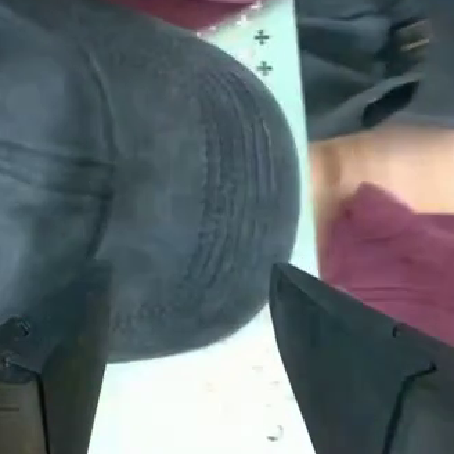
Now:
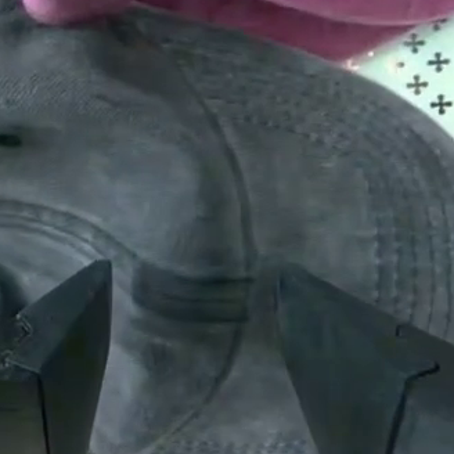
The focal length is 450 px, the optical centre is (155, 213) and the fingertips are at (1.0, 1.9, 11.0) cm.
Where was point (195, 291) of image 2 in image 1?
[69, 174]
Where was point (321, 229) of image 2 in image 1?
[165, 135]
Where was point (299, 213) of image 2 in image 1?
[149, 124]
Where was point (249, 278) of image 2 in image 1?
[112, 167]
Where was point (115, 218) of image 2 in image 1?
[10, 128]
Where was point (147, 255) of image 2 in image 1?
[32, 150]
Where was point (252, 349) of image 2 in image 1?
[118, 226]
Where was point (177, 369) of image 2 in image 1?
[56, 233]
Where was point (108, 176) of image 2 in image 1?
[4, 95]
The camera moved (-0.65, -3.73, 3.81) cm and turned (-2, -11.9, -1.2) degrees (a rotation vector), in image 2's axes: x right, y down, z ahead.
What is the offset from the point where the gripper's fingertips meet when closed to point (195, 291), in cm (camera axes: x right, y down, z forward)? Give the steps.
Match in image 1: (69, 174)
Lens distortion: small
With the camera's turn undone = (69, 174) rotated by (2, 11.9, 1.2) degrees = (164, 158)
Parallax in y = 158 - 291 = -133 px
Pixels from centre = 158 - 213 = -55 px
Depth = (focal length * move down - pixels from centre * move ahead) / parallax = (450 * (-3.73) - (-55) * 3.81) / (-133) = (-1678.5 - (-209.55)) / (-133) = -1468.95 / (-133) = 11.0 cm
Right of the camera = (x - centre x) * depth / focal length = (195 - 155) * 11.0 / 450 = 1.0 cm
Down from the camera = (y - centre y) * depth / focal length = (291 - 213) * 11.0 / 450 = 1.9 cm
Offset = (right, down, depth) - fingertips = (1.0, 1.9, 11.0) - (1.0, 1.9, 11.0) = (0.0, 0.0, 0.0) cm
Would closing now pinch that exact spot? yes
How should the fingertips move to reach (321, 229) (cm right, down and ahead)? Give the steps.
Match in image 1: (165, 135)
Lens distortion: small
With the camera's turn undone = (165, 135) rotated by (2, 11.9, 1.2) degrees = (263, 118)
Parallax in y = 118 - 229 = -111 px
Pixels from centre = 118 - 213 = -95 px
Depth = (focal length * move down - pixels from centre * move ahead) / parallax = (450 * (-3.73) - (-95) * 3.81) / (-111) = (-1678.5 - (-361.95)) / (-111) = -1316.55 / (-111) = 11.9 cm
Right of the camera = (x - centre x) * depth / focal length = (321 - 155) * 11.9 / 450 = 4.4 cm
Down from the camera = (y - centre y) * depth / focal length = (229 - 213) * 11.9 / 450 = 0.4 cm
Offset = (right, down, depth) - fingertips = (4.4, 0.4, 11.9) - (1.0, 1.9, 11.0) = (3.4, -1.5, 0.9) cm
Would closing now pinch that exact spot? maybe
